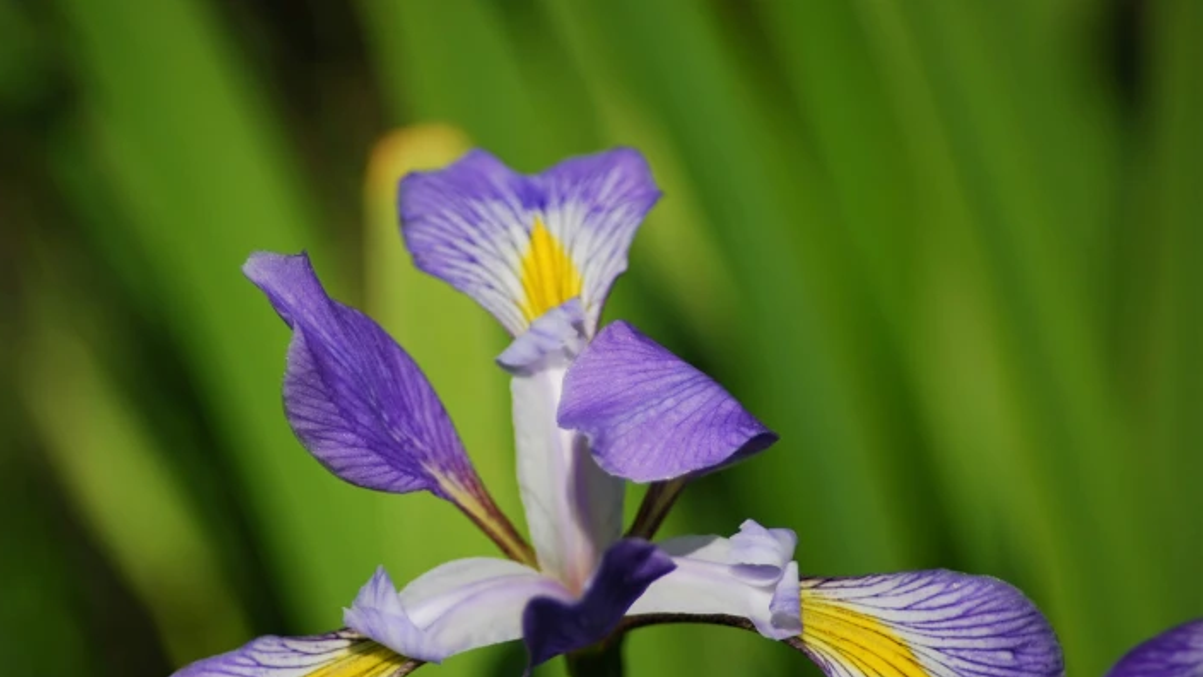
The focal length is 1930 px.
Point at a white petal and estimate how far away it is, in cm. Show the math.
Position in the image: (561, 482)
Opposite edges: (532, 373), (588, 580)
Span in pixels = √((588 - 532)² + (580 - 373)²) = 214 px
True span ≈ 2.4 cm
Distance = focal length × true span / span in pixels = 1930 × 2.4 / 214 = 21.6 cm
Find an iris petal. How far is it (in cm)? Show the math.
Position in the image: (369, 400)
Opposite edges: (250, 260), (516, 558)
Span in pixels = √((516 - 250)² + (558 - 260)²) = 399 px
True span ≈ 4.2 cm
Distance = focal length × true span / span in pixels = 1930 × 4.2 / 399 = 20.3 cm
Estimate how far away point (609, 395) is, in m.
0.192
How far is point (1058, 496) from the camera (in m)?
0.274
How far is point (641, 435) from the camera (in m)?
0.190
